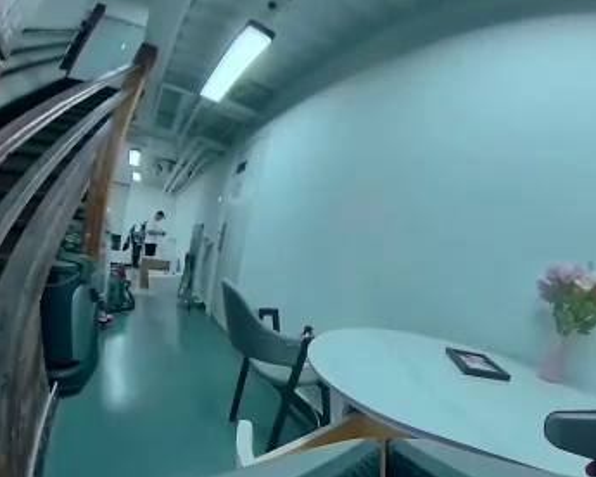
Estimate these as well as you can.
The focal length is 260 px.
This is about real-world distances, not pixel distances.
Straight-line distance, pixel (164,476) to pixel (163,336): 191.0 centimeters.
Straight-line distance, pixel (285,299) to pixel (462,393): 155.3 centimeters.
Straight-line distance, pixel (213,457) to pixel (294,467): 138.0 centimeters.
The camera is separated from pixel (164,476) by 84.5 centimeters.
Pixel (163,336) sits 259.3 centimeters from the camera.
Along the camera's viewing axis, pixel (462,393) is 33.0 centimeters out.
